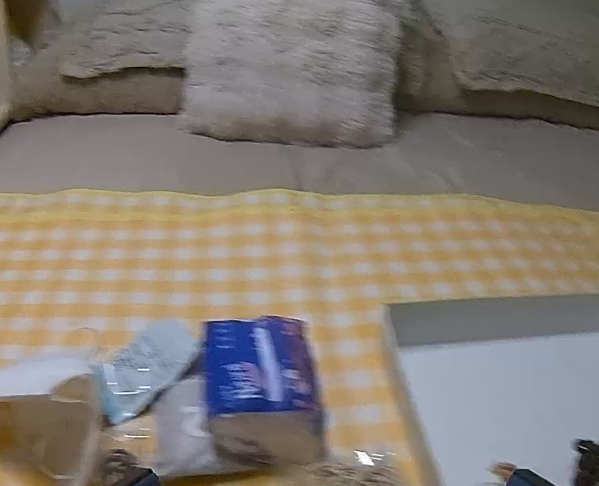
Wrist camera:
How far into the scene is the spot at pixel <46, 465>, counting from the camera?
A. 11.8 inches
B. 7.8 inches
A. 11.8 inches
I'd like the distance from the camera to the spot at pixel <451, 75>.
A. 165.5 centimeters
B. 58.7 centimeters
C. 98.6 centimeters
C. 98.6 centimeters
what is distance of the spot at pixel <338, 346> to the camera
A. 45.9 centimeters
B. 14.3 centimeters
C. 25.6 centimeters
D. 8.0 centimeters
A. 45.9 centimeters
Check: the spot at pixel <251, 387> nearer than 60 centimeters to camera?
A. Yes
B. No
A. Yes
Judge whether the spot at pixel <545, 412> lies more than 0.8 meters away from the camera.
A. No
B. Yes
A. No
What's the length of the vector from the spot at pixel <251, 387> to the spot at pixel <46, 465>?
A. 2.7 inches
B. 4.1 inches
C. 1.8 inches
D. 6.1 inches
D. 6.1 inches
